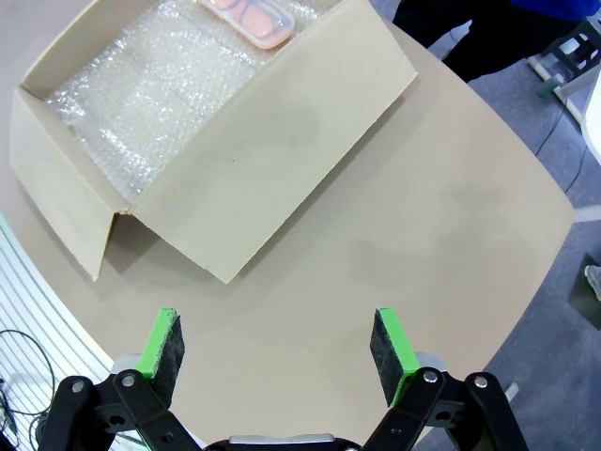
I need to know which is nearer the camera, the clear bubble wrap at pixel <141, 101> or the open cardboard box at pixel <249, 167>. the open cardboard box
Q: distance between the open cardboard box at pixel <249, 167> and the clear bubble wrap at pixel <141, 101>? around 197 mm
